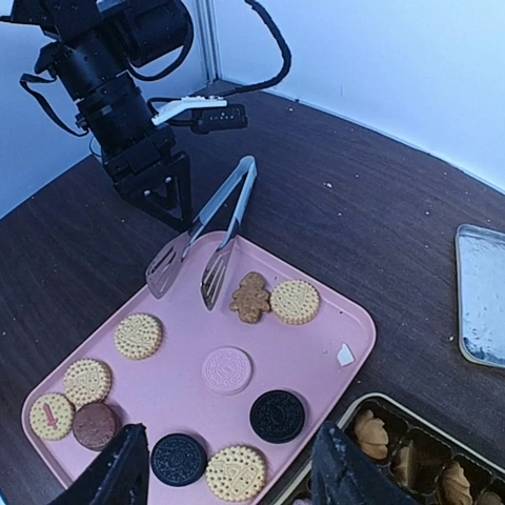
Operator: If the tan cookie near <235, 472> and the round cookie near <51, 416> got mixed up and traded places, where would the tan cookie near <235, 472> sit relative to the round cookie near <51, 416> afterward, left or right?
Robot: left
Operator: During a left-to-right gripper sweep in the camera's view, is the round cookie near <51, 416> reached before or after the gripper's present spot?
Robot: before
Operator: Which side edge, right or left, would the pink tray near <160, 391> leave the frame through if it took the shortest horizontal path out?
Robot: left
